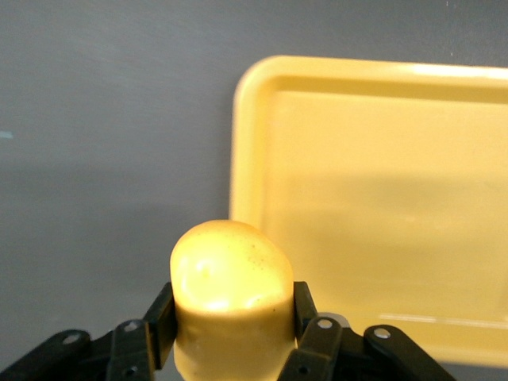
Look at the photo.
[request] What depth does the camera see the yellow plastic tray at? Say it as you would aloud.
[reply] Twenty-eight centimetres.
